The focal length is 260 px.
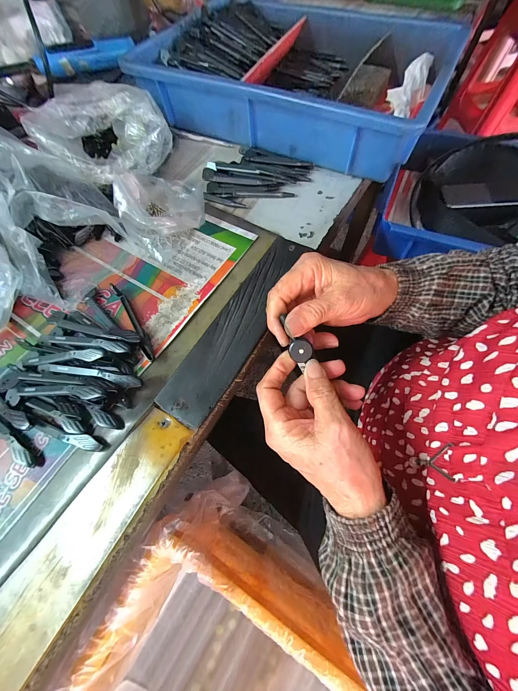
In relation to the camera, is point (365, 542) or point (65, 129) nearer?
point (365, 542)

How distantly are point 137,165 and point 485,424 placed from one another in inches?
18.10

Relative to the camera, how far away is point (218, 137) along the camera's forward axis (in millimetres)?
414

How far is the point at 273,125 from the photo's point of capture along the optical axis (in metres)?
0.353

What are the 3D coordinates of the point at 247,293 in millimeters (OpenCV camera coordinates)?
(-13, -55, 273)

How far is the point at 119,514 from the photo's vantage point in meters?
0.195

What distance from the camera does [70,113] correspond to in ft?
1.117

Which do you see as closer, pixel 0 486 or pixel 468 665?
pixel 468 665

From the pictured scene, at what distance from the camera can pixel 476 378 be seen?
19.7 cm

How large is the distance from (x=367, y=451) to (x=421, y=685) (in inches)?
5.55

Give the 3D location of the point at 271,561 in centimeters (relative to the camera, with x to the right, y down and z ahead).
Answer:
(2.1, 37.5, 44.7)

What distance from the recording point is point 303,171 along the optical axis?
36.5 cm

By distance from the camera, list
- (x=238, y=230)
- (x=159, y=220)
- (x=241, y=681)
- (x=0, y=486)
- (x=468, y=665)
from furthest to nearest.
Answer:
1. (x=241, y=681)
2. (x=238, y=230)
3. (x=159, y=220)
4. (x=0, y=486)
5. (x=468, y=665)

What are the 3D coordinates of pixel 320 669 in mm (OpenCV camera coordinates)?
(61, 318, 253)

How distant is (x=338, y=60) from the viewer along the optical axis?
1.541 feet

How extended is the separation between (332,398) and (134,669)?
56.9 cm

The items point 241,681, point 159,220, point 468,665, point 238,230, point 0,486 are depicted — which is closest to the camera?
point 468,665

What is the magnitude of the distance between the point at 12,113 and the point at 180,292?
494mm

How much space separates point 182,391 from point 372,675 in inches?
9.51

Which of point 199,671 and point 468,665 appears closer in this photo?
point 468,665

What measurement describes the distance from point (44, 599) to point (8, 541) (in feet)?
0.170

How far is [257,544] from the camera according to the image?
0.477m

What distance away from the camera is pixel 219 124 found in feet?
1.310
